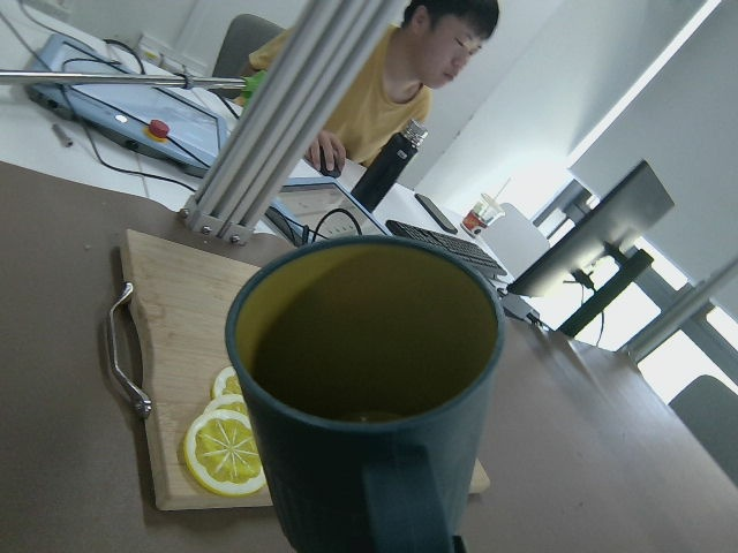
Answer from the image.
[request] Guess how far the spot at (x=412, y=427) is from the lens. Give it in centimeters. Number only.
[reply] 11.5
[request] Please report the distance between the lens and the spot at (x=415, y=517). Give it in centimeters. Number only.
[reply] 10.8
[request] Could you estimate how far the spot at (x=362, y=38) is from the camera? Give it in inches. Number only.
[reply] 18.7
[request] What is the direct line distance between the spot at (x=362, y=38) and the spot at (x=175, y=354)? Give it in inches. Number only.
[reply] 12.3
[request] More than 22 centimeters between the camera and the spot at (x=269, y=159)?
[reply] yes
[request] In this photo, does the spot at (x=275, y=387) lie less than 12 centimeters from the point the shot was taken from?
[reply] no
